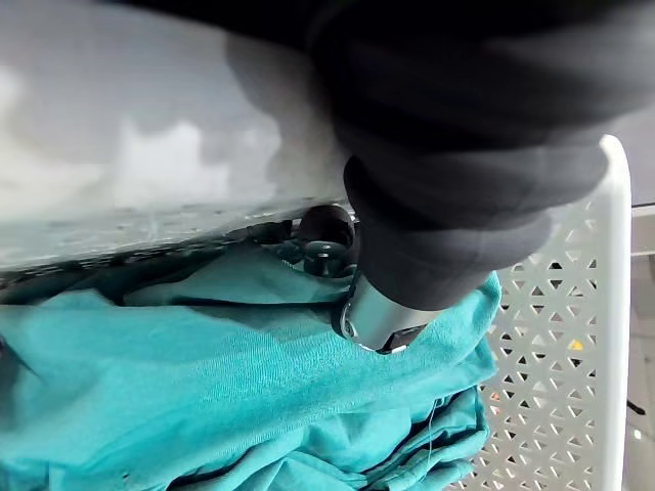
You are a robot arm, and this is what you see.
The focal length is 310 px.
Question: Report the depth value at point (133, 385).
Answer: 9.2 centimeters.

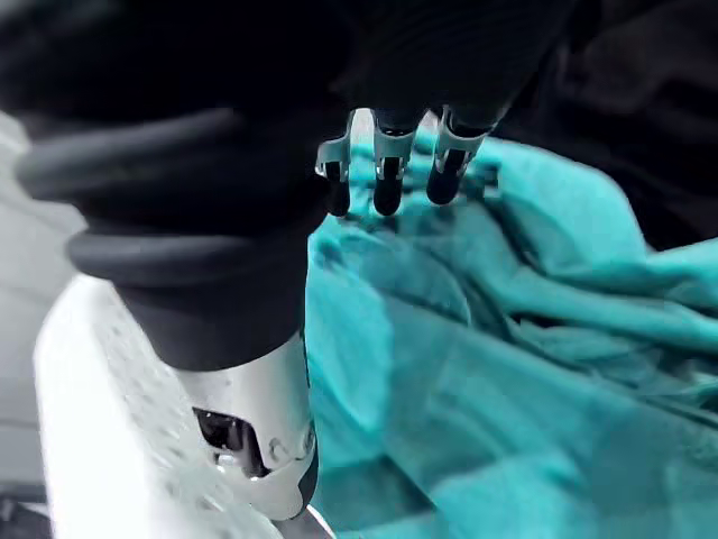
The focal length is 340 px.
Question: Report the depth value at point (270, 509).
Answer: 8.3 centimeters.

